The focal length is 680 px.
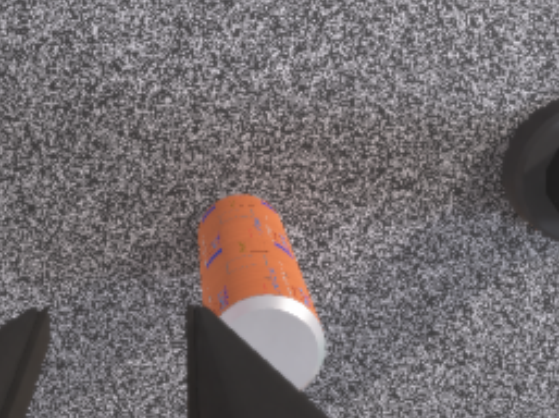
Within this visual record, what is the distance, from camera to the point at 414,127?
42.5cm

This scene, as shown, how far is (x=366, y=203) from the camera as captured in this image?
439mm

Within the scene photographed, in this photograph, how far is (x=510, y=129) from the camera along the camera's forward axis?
0.435 m

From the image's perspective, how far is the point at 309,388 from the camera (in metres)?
0.483

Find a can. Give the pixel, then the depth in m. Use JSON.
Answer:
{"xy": [259, 286], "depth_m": 0.312}

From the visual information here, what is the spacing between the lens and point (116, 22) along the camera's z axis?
0.375 meters

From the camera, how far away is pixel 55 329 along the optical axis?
44.1cm

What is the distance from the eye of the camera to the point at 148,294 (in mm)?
441
